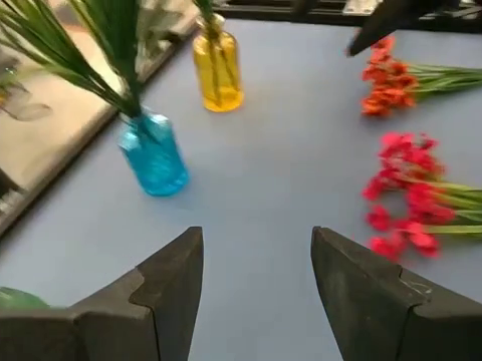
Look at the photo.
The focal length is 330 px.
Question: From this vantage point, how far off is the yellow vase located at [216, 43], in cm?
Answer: 42.9 centimeters

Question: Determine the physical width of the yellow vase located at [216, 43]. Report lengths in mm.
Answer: 59 millimeters

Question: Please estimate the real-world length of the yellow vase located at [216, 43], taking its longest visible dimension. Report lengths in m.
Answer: 0.124 meters

